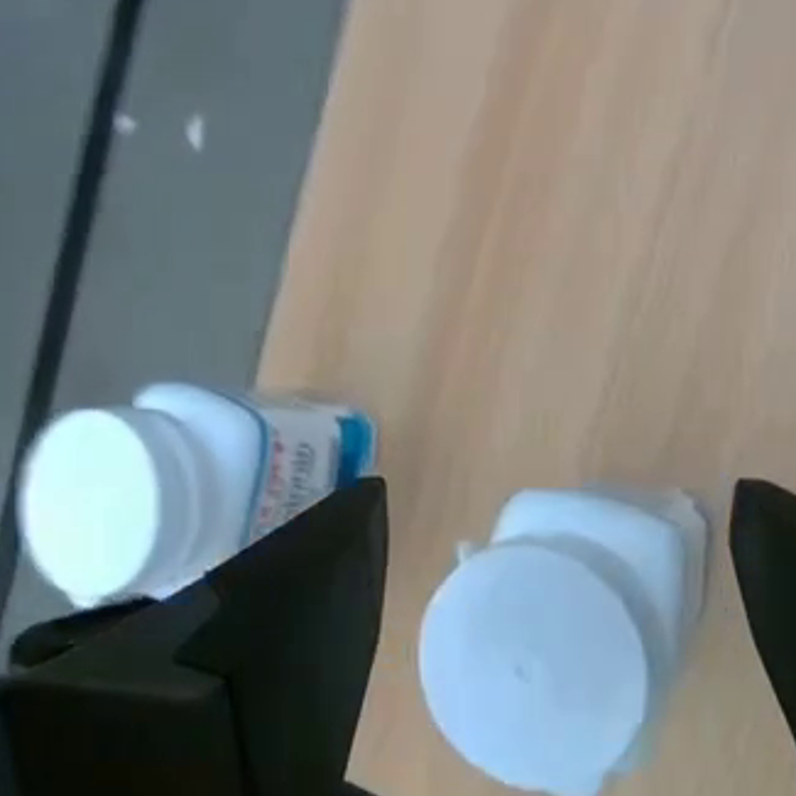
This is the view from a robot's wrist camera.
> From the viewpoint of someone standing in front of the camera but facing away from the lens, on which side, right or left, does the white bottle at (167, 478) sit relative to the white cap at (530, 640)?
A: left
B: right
A
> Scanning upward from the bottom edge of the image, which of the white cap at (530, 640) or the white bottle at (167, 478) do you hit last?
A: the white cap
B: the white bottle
B
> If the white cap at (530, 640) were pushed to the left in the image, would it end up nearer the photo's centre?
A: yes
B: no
A
